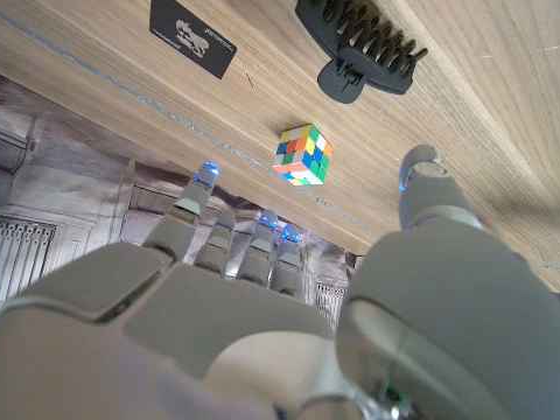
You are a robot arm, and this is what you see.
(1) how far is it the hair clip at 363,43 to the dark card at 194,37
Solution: 0.182 m.
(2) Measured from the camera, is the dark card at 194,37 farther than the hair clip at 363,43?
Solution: Yes.
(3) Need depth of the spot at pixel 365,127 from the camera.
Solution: 0.323 m.
